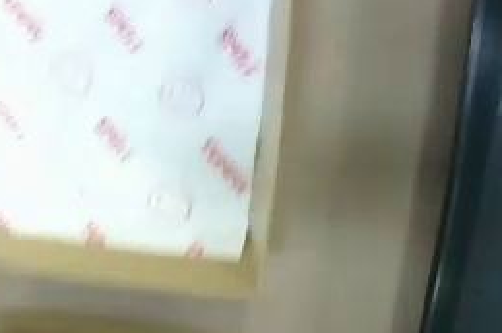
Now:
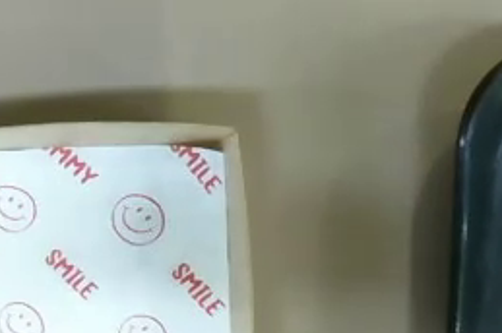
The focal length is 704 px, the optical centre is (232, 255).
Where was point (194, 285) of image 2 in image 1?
[235, 51]
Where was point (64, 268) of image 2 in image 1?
[120, 25]
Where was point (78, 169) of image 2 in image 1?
out of view
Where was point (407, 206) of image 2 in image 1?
[434, 0]
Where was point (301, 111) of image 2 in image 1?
out of view
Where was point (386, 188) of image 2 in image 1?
out of view
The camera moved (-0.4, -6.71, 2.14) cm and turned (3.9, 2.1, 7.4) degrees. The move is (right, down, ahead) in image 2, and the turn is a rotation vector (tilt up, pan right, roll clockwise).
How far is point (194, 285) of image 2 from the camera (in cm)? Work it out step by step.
Same point in image 1: (235, 51)
Lens distortion: too large to triangulate
Depth ≈ 23.3 cm
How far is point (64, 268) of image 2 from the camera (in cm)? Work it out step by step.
Same point in image 1: (120, 25)
Lens distortion: too large to triangulate
Depth ≈ 23.5 cm
